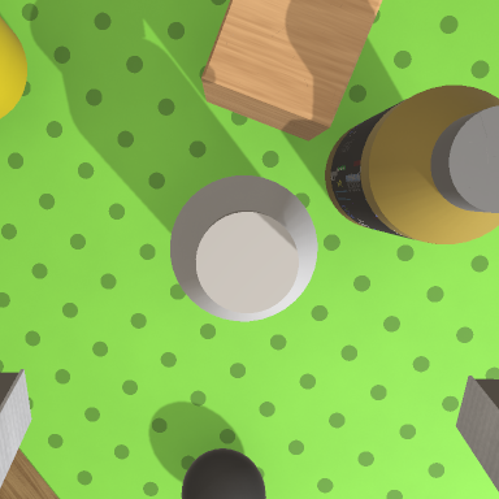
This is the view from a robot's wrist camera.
How far is the cube displaced sideways from the gripper fingers (cm)? -> 2.3 right
How big is the sideways gap from the hand to the bottle located at (434,166), and which way (cm)? -> 6.0 right
Is point (393,138) located on the left relative to the gripper in this image? -> No.
Estimate how much forward motion is left before the fingertips come level with point (393,138). (Unit: cm) Digits only. -> 7.8
Looking at the image, how far left or right of the fingertips is point (51,333) (cm)? -> 9.2 left
The gripper needs to line up with point (179,348); what side-to-side move does that take (cm)? -> 2.2 left
